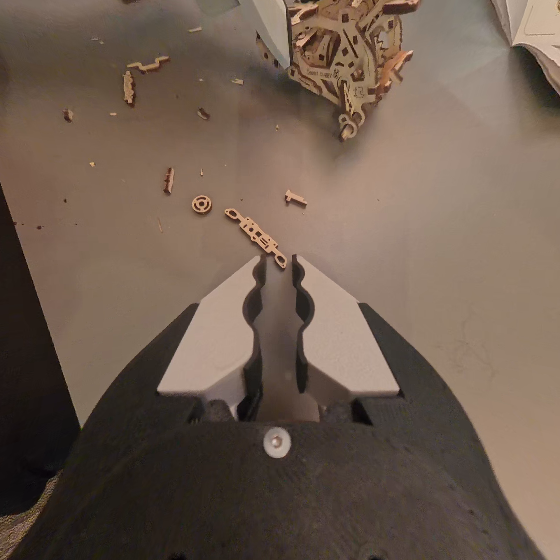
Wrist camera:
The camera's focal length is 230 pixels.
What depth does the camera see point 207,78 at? About 191 mm
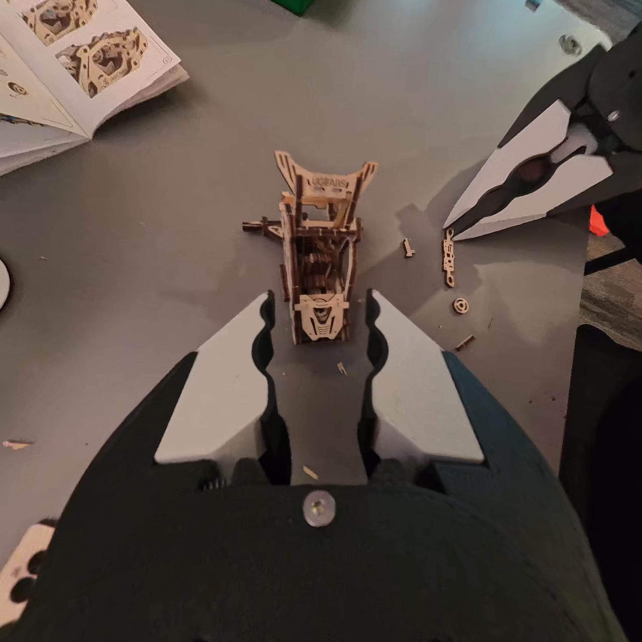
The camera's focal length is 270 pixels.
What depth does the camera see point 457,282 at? About 230 mm
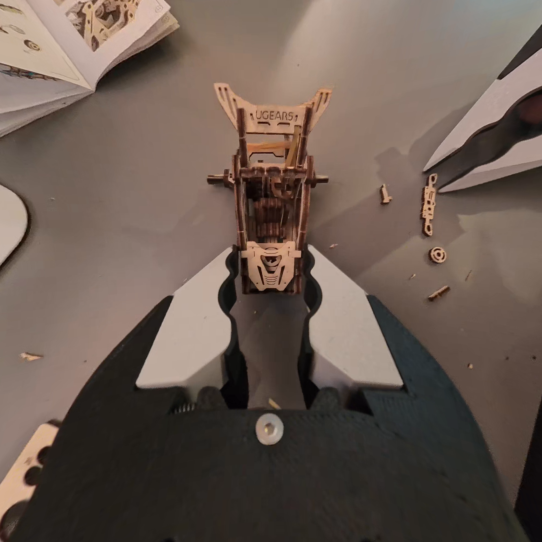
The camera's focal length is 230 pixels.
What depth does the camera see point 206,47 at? About 201 mm
